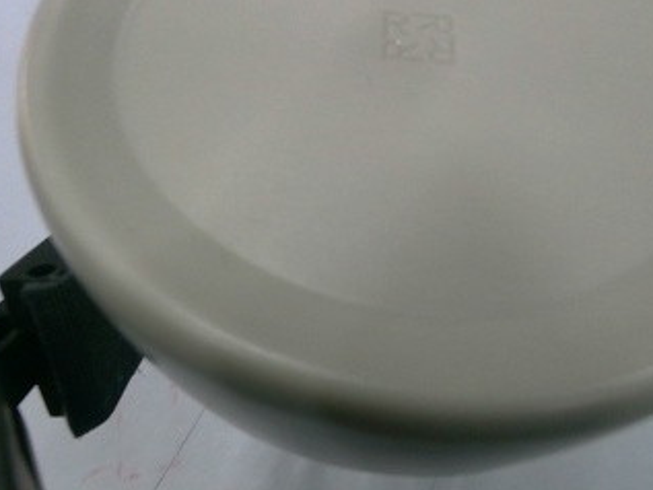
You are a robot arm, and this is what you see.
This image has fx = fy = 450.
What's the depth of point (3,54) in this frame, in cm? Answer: 28.6 cm
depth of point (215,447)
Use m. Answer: 0.175 m
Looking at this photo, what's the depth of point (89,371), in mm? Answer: 79 mm
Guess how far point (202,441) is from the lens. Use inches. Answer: 6.9 in
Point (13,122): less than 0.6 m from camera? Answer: Yes
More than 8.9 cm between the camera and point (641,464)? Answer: Yes
